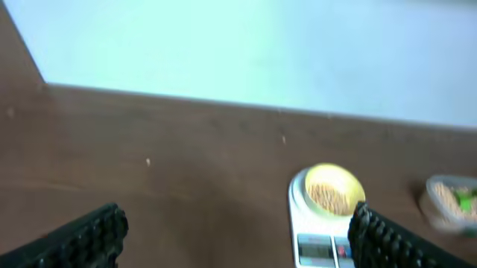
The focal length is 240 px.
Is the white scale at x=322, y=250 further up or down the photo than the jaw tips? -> In the photo, the white scale at x=322, y=250 appears further down.
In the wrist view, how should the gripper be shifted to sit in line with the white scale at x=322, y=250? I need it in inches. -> Slide 6 inches to the right and 13 inches down.
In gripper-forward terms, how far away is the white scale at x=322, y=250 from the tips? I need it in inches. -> Roughly 9 inches ahead of the tips.
